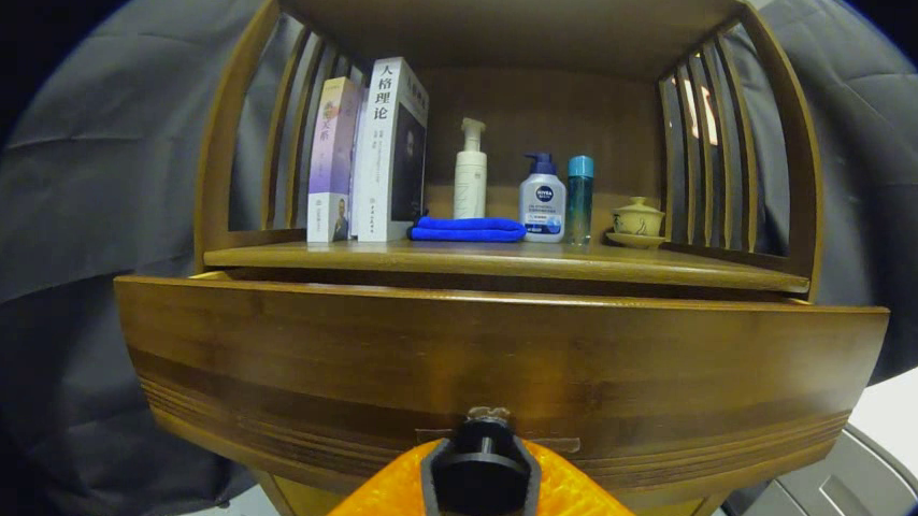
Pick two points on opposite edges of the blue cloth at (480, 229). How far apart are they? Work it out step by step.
Physical size ≈ 13.1 cm
Edge pixels: (412, 229), (525, 230)
Size in the image = √((525 − 412)² + (230 − 229)²) = 113 px
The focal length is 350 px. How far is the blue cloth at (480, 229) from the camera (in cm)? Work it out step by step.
Depth = focal length × physical size / size in the image = 350 × 13.1 / 113 = 40.6 cm
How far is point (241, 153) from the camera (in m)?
0.662
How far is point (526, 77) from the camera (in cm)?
49.4
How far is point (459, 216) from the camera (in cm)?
44.9
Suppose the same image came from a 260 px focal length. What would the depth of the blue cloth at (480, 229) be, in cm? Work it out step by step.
Depth = focal length × physical size / size in the image = 260 × 13.1 / 113 = 30.1 cm
